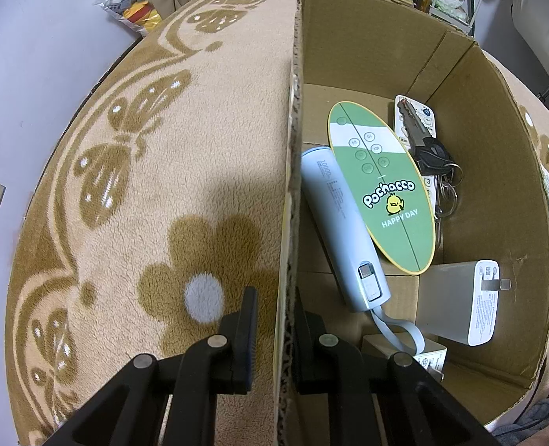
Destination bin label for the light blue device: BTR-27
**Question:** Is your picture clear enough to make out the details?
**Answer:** Yes, the view is well lit and mostly sharp, with some shadow inside the box.

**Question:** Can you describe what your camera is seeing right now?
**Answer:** I see an open cardboard box holding a green oval card, a light blue device with a strap, keys and white electronic items, sitting on a beige and brown patterned fabric, with my dark gripper fingers in the foreground.

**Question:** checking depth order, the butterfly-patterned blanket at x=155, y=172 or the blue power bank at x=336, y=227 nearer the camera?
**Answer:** The blue power bank.

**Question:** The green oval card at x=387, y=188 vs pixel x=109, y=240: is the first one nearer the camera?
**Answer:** Yes.

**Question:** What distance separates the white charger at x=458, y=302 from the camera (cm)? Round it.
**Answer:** 11 cm.

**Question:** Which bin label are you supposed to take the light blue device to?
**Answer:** The light blue device should go to the bin labelled BTR-27.

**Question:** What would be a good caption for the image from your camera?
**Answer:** A cardboard box of small gadgets and keys on a patterned blanket.

